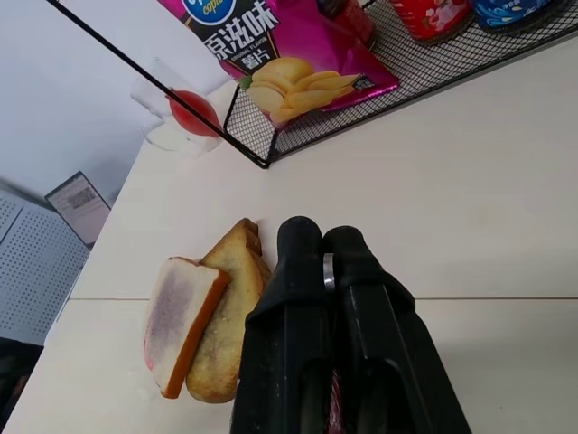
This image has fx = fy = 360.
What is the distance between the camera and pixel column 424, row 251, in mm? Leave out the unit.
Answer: 224
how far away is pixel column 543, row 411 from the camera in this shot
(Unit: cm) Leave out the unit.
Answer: 15.1
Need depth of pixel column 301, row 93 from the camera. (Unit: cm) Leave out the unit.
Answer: 31.4
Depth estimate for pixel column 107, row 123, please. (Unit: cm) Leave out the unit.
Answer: 84.0
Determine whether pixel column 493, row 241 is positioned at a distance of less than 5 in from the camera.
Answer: No
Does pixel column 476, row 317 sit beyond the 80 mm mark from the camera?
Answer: Yes
